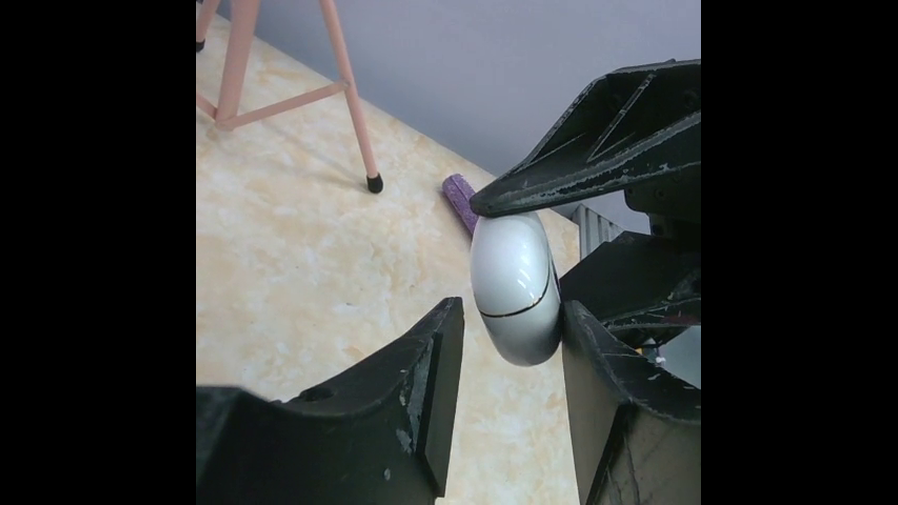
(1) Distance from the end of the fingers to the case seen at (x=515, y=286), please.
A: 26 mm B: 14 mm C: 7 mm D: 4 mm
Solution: A
